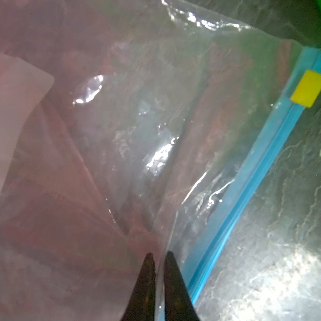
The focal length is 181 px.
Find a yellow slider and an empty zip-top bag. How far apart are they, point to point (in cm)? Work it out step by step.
Yellow slider: pixel (307, 88), depth ≈ 9.5 cm
Empty zip-top bag: pixel (141, 125), depth ≈ 10.8 cm
Gap across the image ≈ 9.1 cm
Depth gap = 10.8 − 9.5 = 1.3 cm
Total distance = √(gap across the image² + depth gap²) = √(9.1² + 1.3²) = 9.2 cm
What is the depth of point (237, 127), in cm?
10.1
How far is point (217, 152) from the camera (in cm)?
10.2
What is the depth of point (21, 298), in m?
0.116
